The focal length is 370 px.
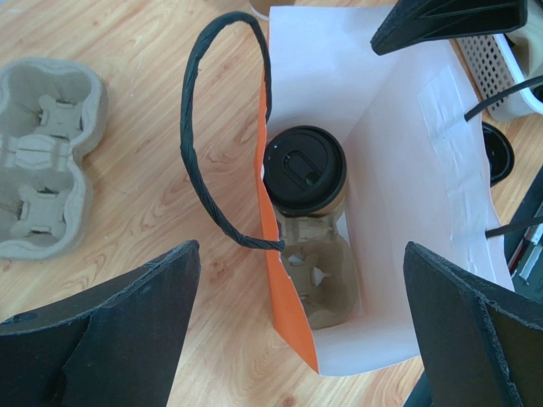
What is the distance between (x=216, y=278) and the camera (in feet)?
1.44

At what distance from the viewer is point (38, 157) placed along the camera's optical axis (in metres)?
0.39

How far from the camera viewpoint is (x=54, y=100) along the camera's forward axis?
0.45 meters

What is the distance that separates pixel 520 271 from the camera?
1.553ft

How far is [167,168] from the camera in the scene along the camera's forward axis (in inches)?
18.29

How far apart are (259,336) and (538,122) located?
52.7cm

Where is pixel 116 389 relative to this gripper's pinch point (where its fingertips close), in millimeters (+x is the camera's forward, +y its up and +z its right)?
(-62, -22, -48)

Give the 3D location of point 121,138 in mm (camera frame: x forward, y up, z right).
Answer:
(468, 79, -183)

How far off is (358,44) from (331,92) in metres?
0.06

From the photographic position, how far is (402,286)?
1.088ft

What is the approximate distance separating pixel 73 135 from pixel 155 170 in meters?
0.10

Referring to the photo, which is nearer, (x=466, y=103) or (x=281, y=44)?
(x=466, y=103)

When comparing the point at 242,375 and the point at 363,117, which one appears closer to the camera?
the point at 363,117

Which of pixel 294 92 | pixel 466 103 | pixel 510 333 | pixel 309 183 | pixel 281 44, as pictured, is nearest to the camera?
pixel 510 333

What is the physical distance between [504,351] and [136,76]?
0.51m

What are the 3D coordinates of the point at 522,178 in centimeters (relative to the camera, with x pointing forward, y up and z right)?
(51.1, 3.7, 37.2)

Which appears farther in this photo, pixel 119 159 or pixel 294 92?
pixel 119 159

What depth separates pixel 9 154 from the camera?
39.5 centimetres

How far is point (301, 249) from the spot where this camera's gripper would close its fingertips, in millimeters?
293

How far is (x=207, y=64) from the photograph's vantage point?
0.51m

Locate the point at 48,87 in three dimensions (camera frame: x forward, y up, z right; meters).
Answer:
(0.434, 0.130, -0.249)

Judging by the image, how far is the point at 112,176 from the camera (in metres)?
0.46

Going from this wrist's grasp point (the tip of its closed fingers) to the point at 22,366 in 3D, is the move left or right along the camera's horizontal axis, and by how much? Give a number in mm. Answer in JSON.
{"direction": "left", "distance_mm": 50}

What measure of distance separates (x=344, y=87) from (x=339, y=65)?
33mm

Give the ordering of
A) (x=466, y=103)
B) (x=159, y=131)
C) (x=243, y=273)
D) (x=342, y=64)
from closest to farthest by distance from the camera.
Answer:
(x=466, y=103) < (x=342, y=64) < (x=243, y=273) < (x=159, y=131)

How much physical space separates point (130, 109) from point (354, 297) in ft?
1.19

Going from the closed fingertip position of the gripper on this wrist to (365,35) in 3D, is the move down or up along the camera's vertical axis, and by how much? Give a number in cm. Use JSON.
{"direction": "up", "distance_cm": 14.0}
